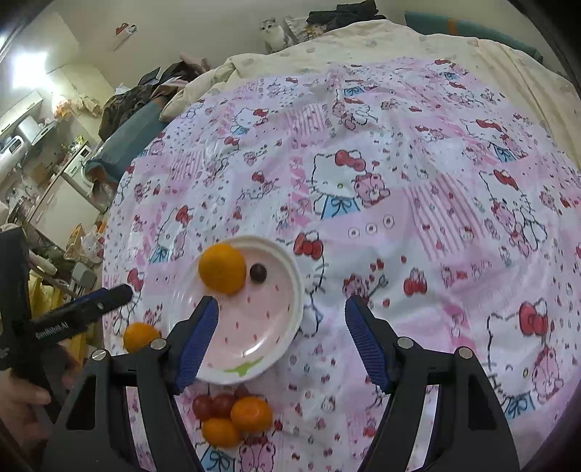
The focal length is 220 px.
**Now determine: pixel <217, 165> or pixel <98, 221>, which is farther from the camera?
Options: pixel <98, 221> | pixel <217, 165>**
pixel <98, 221>

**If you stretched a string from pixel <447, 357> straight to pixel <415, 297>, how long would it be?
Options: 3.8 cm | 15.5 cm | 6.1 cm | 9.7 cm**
15.5 cm

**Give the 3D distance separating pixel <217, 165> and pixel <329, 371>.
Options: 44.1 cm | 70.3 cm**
44.1 cm

